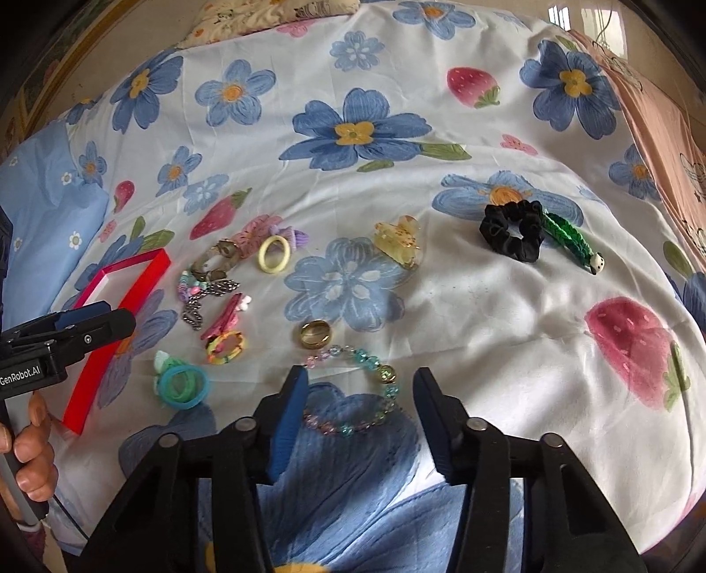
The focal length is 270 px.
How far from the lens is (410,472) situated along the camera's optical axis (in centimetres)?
10.5

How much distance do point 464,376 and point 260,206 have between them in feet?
1.088

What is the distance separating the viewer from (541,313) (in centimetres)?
16.5

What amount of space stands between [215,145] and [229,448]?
2.081 feet

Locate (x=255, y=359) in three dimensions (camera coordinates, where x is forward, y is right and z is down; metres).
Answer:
(0.178, -0.072, 0.041)

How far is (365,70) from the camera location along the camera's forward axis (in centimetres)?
40.5

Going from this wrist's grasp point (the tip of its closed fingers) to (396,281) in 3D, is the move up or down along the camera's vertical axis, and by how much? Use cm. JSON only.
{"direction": "up", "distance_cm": 5.3}

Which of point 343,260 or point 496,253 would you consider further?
point 343,260

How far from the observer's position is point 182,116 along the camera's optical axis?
410mm

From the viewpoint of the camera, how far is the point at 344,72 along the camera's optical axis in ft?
1.340

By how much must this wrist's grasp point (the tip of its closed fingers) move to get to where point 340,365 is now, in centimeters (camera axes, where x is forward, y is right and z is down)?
(3.7, -1.2, 0.3)

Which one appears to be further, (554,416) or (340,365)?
(340,365)

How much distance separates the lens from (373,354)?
0.555ft

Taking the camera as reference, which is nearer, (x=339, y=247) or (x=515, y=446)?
(x=515, y=446)

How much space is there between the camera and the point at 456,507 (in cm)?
9.3

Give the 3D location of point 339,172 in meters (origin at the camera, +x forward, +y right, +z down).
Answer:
(0.362, -0.028, -0.189)

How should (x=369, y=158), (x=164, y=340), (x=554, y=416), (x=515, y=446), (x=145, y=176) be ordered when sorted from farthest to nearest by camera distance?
(x=145, y=176) → (x=369, y=158) → (x=164, y=340) → (x=554, y=416) → (x=515, y=446)

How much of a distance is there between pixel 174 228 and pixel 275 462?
50.9cm

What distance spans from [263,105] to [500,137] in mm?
481

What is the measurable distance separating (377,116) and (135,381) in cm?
58.2

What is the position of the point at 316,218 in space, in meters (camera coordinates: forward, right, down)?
(0.286, -0.046, -0.092)

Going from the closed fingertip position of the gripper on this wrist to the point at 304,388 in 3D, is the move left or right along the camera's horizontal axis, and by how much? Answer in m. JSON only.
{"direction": "left", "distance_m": 0.024}

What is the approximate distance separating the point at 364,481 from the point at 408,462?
0.074 feet

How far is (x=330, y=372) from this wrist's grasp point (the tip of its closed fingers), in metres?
0.040

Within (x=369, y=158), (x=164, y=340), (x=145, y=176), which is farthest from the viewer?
(x=145, y=176)

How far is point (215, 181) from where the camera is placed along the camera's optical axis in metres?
0.440

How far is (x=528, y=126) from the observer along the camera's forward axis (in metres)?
0.397
